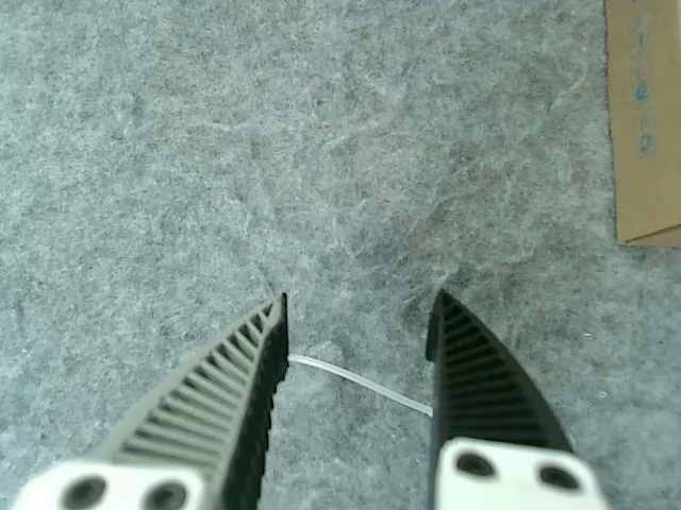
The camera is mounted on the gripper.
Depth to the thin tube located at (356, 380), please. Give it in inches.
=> 8.0 in.
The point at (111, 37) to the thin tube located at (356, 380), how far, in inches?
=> 7.8 in.
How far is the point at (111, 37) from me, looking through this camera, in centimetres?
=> 23.1 cm.
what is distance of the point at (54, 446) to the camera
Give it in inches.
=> 8.1 in.
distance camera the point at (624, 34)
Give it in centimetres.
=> 20.4 cm.
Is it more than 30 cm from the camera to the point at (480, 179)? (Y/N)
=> N.
